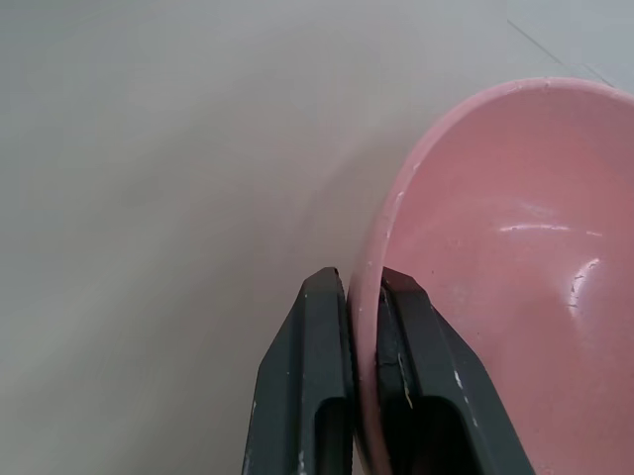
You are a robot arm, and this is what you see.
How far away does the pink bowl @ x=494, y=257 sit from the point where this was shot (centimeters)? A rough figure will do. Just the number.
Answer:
12
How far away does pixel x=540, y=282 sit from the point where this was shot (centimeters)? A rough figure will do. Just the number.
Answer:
13
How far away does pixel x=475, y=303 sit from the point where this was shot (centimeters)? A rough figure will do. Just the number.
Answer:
12
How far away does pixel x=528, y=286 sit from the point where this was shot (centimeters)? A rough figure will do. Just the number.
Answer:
13
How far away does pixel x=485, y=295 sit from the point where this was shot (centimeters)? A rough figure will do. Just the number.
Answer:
12
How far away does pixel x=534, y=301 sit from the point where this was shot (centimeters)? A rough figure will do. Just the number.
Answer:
13
